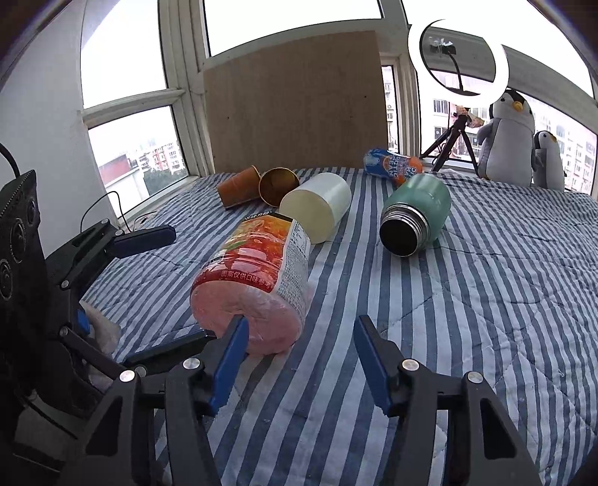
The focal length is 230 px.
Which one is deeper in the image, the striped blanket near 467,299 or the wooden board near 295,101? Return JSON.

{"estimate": "wooden board"}

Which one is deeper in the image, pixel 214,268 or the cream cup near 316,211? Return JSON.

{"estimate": "cream cup near 316,211"}

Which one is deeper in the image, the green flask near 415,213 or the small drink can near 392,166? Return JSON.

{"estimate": "small drink can"}

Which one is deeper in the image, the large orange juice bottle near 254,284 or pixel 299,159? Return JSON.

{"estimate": "pixel 299,159"}

